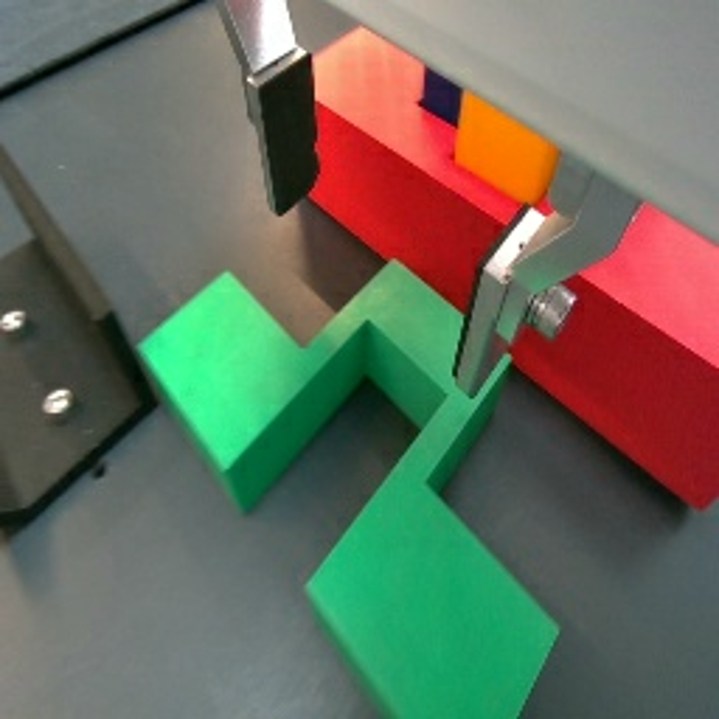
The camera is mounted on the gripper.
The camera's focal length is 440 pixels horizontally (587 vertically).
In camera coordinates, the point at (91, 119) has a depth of 31 cm.
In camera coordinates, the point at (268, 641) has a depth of 15 cm.
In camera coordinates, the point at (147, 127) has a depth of 30 cm.
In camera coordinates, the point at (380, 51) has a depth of 23 cm.
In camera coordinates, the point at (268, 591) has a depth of 16 cm.
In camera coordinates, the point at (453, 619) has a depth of 13 cm.
